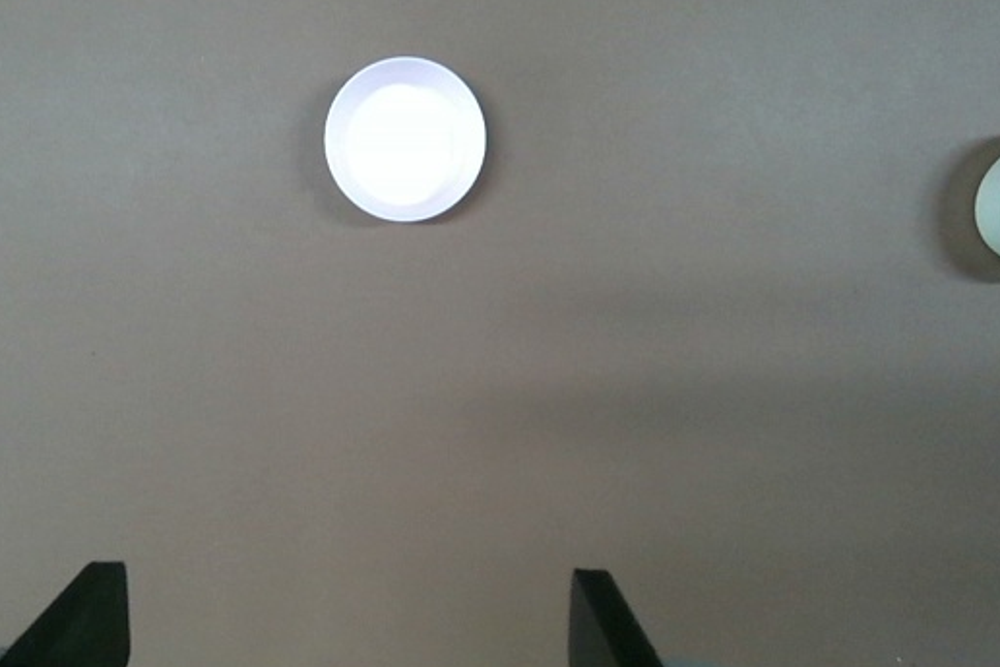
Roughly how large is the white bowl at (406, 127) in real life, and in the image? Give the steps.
Actual size ≈ 12.4 cm
Edges: (406, 57), (406, 220)
Size in pixels = 220 - 57 = 163 px
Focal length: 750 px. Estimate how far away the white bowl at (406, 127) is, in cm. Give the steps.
Distance from the camera = focal length × actual size / size in pixels = 750 × 12.4 / 163 = 57.1 cm
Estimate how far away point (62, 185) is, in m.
0.608
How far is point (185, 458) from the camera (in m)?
0.644
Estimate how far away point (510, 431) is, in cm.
63.8
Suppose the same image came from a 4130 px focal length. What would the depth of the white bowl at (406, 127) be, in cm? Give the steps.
Distance from the camera = focal length × actual size / size in pixels = 4130 × 12.4 / 163 = 314.2 cm
